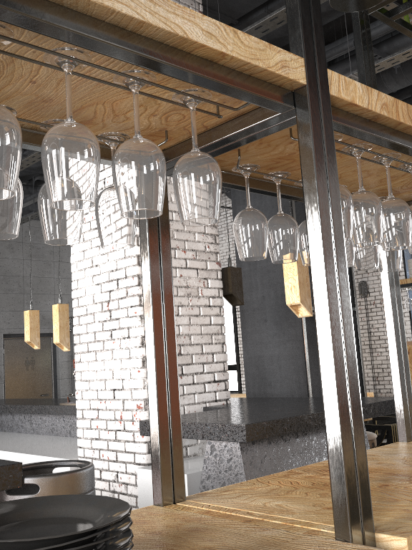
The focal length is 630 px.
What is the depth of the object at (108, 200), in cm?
150.7
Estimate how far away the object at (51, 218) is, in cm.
140.7
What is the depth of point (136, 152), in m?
1.150
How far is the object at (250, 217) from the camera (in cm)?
182.1
